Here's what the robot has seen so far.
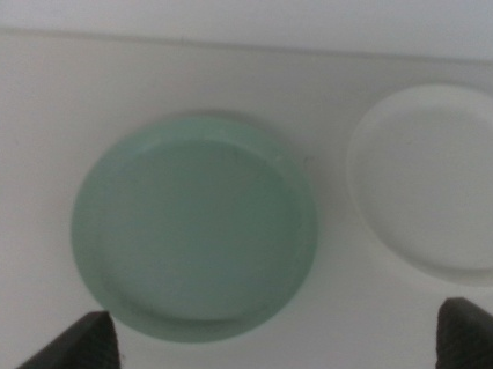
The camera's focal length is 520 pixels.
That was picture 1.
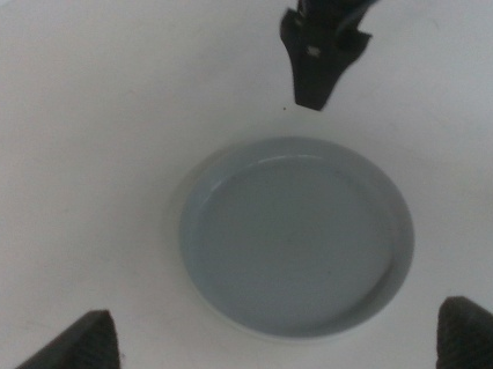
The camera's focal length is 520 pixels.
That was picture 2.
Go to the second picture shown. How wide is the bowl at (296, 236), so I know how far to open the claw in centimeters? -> About 19 centimetres.
